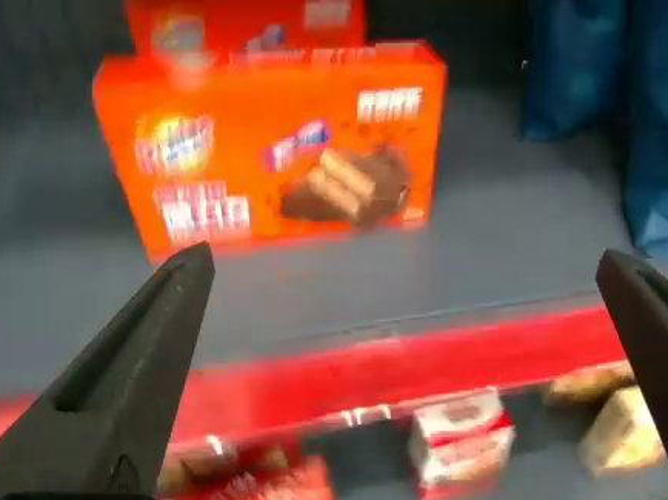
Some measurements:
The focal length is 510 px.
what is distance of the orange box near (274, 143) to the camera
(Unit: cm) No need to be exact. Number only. 28
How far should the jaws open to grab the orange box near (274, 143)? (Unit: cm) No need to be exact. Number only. 11
